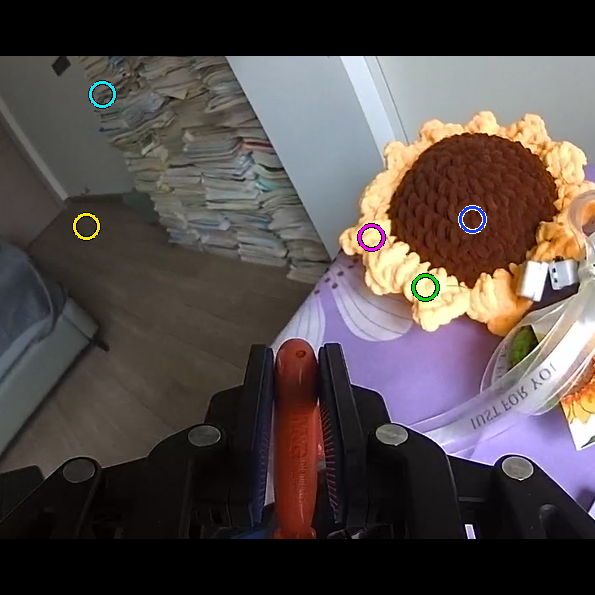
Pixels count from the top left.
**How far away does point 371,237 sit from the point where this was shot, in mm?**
310 millimeters

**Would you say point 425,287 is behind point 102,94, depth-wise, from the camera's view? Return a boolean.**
False

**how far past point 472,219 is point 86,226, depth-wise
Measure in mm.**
2292 millimeters

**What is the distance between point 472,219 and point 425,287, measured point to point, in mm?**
55 millimeters

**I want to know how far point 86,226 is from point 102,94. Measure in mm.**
1618 millimeters

